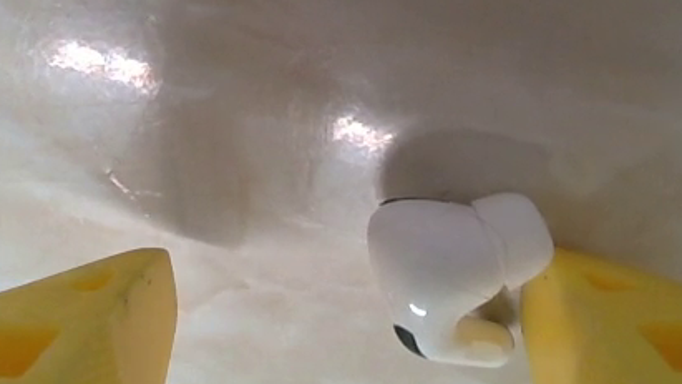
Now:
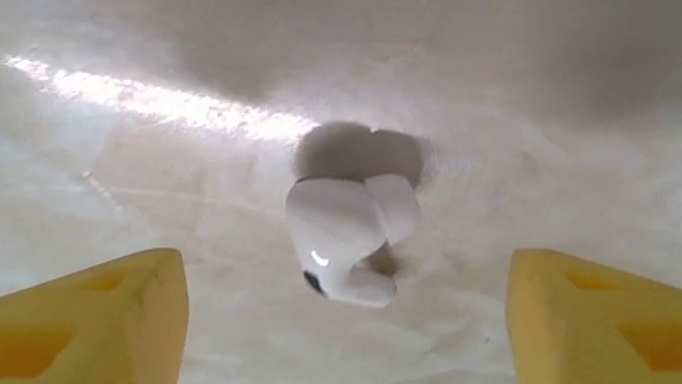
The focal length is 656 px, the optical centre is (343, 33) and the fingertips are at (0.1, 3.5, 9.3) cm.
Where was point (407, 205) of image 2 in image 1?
[531, 235]
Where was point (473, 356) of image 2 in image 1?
out of view
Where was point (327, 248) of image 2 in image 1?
[425, 293]
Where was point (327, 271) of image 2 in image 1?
[426, 324]
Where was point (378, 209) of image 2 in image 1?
[493, 241]
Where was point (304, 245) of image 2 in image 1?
[393, 286]
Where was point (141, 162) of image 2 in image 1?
[175, 159]
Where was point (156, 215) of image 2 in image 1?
[192, 226]
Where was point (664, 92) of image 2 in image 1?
out of view
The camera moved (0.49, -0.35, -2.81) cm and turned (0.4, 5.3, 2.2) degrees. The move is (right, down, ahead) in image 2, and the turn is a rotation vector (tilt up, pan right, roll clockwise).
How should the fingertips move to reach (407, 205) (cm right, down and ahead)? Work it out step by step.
Match in image 1: (531, 235)
Lens distortion: small
Corrected for the turn = (531, 235) rotated by (-0.4, -5.3, -2.2) degrees = (475, 229)
Disparity in x = 475 − 407 = 68 px
Pixels from centre = 475 − 343 = 132 px
Depth = (focal length × move right − pixels from centre × move ahead) ÷ disparity = (656 × 0.49 − 132 × (-2.81)) ÷ 68 = (321.44 − (-370.92)) ÷ 68 = 692.36 ÷ 68 = 10.2 cm
Right of the camera = (x − centre x) × depth ÷ focal length = (407 − 343) × 10.2 ÷ 656 = 1.0 cm
Down from the camera = (y − centre y) × depth ÷ focal length = (205 − 33) × 10.2 ÷ 656 = 2.7 cm
Offset = (right, down, depth) − fingertips = (1.0, 2.7, 10.2) − (0.1, 3.5, 9.3) = (0.9, -0.8, 0.9) cm
Is that point where the fingertips would close? maybe
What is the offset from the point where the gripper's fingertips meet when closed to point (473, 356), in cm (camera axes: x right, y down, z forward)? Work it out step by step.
Match in image 1: out of view, so can't triangulate
Estimated depth ≈ 13.6 cm
Right of the camera = (x − centre x) × depth ÷ focal length = (473 − 343) × 13.6 ÷ 656 = 2.7 cm
Down from the camera = (y − centre y) × depth ÷ focal length = (356 − 33) × 13.6 ÷ 656 = 6.7 cm
Offset = (right, down, depth) − fingertips = (2.7, 6.7, 13.6) − (0.1, 3.5, 9.3) = (2.6, 3.2, 4.3) cm
Is that point where the fingertips would close? no
